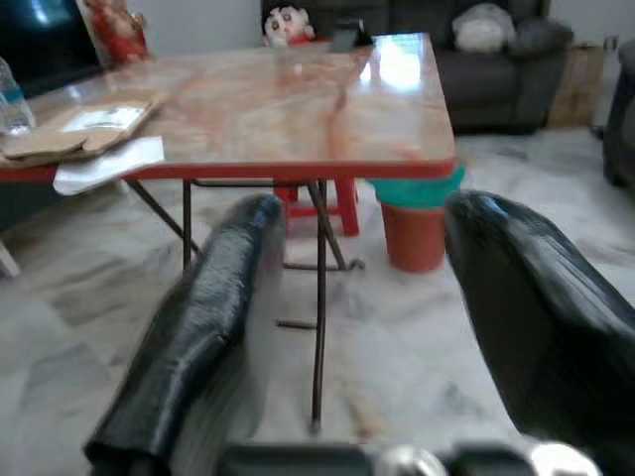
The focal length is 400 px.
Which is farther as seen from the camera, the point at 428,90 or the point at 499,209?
the point at 428,90

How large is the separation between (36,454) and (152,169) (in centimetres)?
89.5

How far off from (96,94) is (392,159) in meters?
0.72

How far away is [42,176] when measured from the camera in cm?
48.4

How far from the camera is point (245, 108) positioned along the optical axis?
1.949 ft

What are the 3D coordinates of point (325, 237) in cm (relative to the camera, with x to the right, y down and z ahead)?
(3.1, 0.9, 95.1)

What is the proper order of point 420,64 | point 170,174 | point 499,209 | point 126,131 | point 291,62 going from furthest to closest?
point 291,62, point 420,64, point 126,131, point 170,174, point 499,209

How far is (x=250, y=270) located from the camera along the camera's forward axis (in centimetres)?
6.4

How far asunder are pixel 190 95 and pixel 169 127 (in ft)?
0.60

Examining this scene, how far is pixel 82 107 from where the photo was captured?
2.175ft

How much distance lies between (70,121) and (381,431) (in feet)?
2.79

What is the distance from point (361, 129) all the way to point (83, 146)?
1.105 ft

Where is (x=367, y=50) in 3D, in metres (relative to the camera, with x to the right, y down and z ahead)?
(0.127, -0.423, 0.922)

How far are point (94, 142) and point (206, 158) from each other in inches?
6.64

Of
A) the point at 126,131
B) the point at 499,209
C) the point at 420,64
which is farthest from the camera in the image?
the point at 420,64

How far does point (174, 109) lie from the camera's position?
64.0 centimetres

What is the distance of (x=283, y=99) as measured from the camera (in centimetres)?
60.9

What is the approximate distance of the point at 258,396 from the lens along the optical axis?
0.221ft

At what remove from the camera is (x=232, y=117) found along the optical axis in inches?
22.11

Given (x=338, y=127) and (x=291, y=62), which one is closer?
(x=338, y=127)

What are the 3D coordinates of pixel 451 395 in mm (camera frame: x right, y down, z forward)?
(333, 385, 956)

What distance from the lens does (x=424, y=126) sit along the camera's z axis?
0.45m

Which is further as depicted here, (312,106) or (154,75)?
(154,75)
